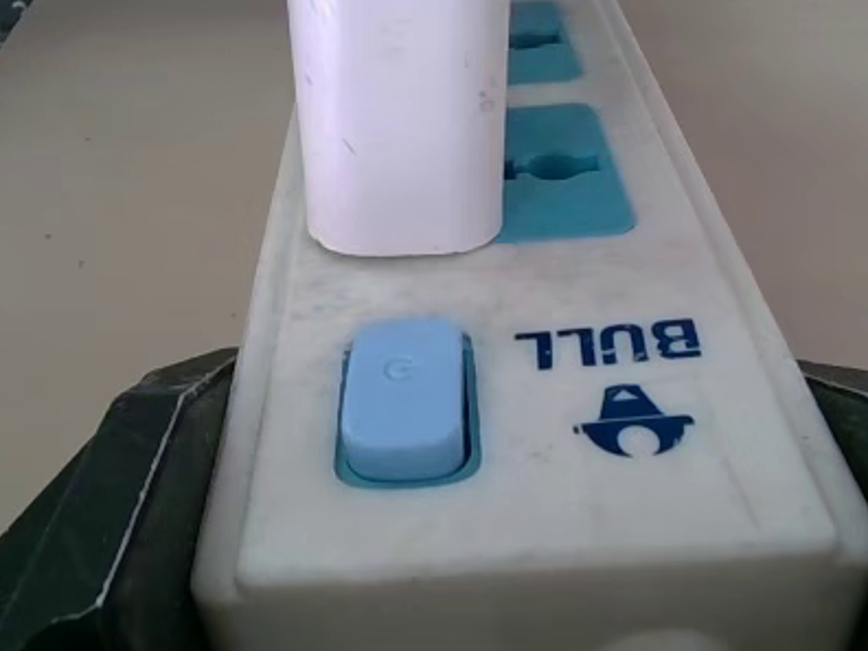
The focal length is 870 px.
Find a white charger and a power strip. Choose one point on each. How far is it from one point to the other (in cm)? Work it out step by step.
White charger: at (391, 33), depth ≈ 8.6 cm
Power strip: at (625, 494), depth ≈ 7.1 cm
Gap in the image plane ≈ 4.7 cm
Depth gap = 8.6 − 7.1 = 1.5 cm
Distance = √(gap in the image plane² + depth gap²) = √(4.7² + 1.5²) = 4.9 cm
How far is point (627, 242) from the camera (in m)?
0.10
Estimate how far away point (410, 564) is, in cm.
6.7
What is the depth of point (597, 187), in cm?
10.6
